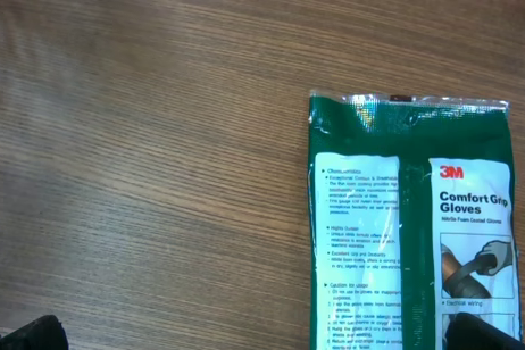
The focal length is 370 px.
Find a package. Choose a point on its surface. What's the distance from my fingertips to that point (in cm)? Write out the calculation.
Where the fingertips would meet: pixel (255, 336), depth: about 9.5 cm
Package: pixel (413, 180), depth: about 22.9 cm
Forward = object depth - fingertip depth = 22.9 - 9.5 = 13.4 cm
Right of the fingertips: about 9.7 cm
Down from the fingertips: about -5.0 cm
Total distance = sqrt(forward^2 + right^2 + down^2) = sqrt(13.4^2 + 9.7^2 + (-5.0)^2) = 17.3 cm
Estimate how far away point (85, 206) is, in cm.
23.1
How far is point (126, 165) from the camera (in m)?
0.235
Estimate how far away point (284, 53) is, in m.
0.250
